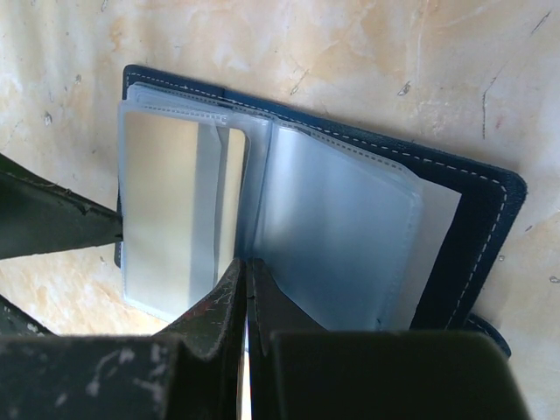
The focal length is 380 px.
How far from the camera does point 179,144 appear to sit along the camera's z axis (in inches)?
5.49

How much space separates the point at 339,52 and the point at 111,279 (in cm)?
17.9

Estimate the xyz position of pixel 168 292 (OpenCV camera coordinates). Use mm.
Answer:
(-48, 36, 161)

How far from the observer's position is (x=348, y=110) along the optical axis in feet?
0.392

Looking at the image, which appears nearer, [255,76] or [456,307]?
[456,307]

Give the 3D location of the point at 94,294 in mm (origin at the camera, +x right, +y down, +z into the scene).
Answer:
(-118, 54, 233)

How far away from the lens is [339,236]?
4.73 inches

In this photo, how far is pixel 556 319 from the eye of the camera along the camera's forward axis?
103 mm

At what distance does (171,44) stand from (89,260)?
0.144 meters

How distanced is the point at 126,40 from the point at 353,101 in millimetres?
111

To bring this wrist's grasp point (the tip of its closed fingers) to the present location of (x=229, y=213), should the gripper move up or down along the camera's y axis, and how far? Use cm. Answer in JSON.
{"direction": "up", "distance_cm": 2.0}

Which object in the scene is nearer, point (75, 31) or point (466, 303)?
point (466, 303)

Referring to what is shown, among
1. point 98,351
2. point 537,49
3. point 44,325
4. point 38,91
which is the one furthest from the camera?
point 44,325

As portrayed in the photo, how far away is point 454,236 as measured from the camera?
0.346 ft

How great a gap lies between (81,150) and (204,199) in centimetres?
10.8

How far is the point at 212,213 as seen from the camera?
0.142 metres

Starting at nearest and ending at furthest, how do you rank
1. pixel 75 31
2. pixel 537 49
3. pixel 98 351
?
1. pixel 98 351
2. pixel 537 49
3. pixel 75 31

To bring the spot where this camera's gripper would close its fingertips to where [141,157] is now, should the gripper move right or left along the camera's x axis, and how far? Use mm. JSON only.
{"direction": "left", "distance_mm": 43}

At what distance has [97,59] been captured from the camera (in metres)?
0.179

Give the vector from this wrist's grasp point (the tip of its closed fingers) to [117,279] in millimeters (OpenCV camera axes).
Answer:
(-82, 19, 66)

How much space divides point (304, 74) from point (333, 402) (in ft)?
0.365

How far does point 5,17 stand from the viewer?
0.711 feet

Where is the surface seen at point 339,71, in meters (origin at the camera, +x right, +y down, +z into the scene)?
(0.018, -0.043, 0.118)

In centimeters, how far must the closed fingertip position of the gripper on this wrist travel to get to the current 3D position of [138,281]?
5.6

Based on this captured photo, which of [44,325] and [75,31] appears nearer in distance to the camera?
[75,31]

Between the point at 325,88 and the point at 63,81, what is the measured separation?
15.7 centimetres

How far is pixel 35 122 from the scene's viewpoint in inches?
8.85
